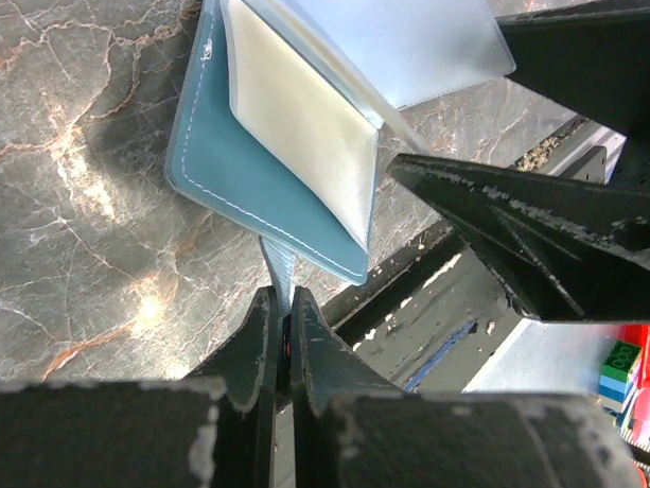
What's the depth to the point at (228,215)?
13.6cm.
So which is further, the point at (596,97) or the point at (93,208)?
The point at (596,97).
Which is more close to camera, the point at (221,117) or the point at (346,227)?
The point at (221,117).
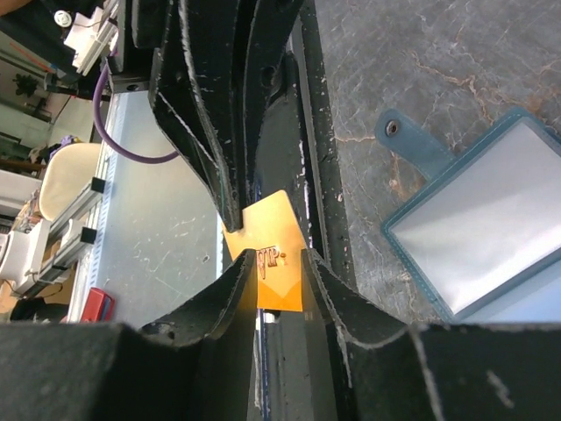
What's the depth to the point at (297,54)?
40.1cm.
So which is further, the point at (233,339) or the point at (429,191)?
The point at (429,191).
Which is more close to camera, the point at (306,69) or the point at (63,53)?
The point at (306,69).
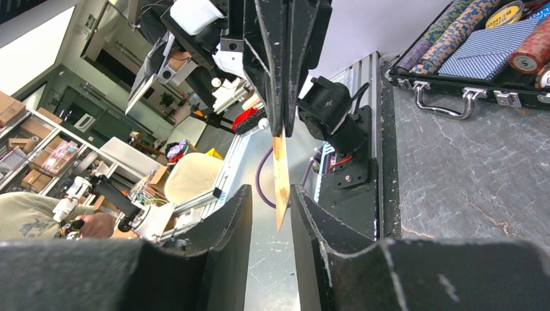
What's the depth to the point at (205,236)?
7.9cm.
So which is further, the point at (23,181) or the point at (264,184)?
The point at (23,181).
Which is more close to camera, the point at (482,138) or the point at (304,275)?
The point at (304,275).
